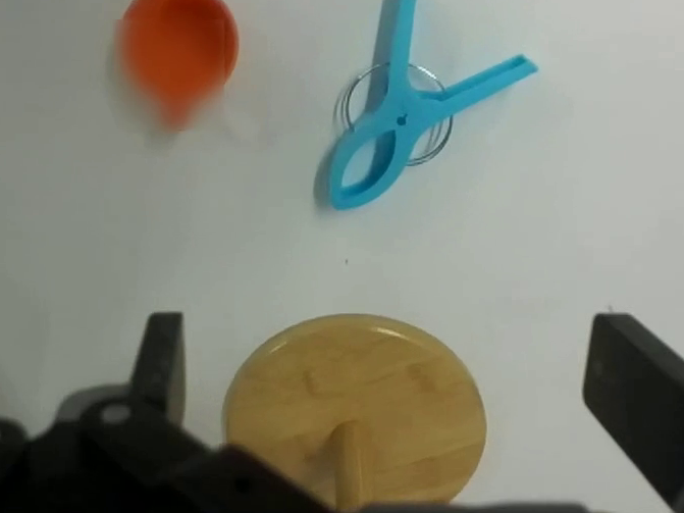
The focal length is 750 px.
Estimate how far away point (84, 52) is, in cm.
40.4
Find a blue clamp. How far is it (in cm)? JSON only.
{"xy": [412, 111], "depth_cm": 38.1}
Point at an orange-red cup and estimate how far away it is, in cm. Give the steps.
Pixel: (177, 40)
Edge pixels: (131, 1), (220, 90)
Apparent span = sqrt((220 - 131)^2 + (90 - 1)^2) = 126 px
Physical span: about 5.9 cm
Depth = focal length * physical span / apparent span = 750 * 5.9 / 126 = 35.1 cm
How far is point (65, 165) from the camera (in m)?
0.43
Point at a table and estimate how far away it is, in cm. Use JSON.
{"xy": [41, 209], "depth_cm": 44.3}
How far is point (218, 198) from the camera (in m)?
0.43
